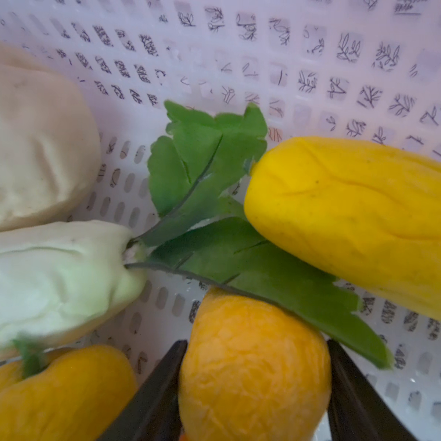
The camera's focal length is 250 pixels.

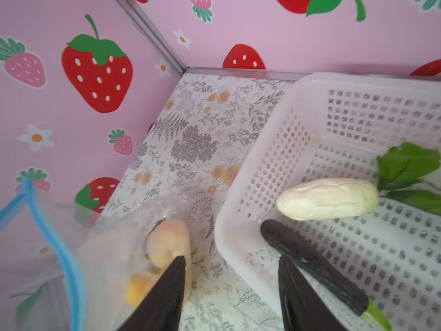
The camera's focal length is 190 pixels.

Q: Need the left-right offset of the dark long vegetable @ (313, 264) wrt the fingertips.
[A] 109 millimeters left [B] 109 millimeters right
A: [B] 109 millimeters right
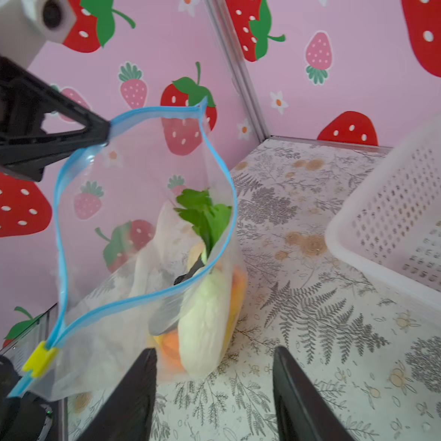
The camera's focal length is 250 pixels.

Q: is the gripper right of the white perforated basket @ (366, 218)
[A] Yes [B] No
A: [B] No
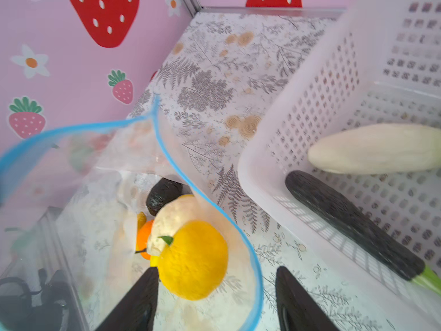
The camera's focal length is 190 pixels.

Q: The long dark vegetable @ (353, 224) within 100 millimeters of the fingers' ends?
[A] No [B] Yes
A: [A] No
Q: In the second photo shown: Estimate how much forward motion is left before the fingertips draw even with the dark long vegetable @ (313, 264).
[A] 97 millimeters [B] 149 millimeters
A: [A] 97 millimeters
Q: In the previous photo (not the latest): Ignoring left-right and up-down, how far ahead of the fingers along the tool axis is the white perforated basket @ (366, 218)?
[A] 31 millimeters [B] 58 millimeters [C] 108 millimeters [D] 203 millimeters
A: [D] 203 millimeters
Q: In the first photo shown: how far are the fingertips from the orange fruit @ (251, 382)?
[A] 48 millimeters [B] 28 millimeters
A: [B] 28 millimeters
